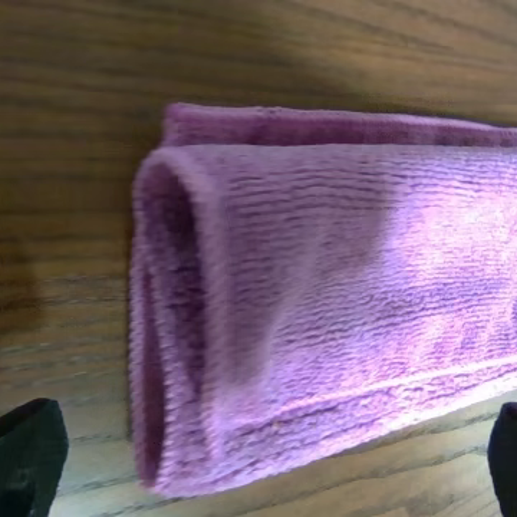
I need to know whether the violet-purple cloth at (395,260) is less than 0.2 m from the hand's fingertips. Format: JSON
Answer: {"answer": true}
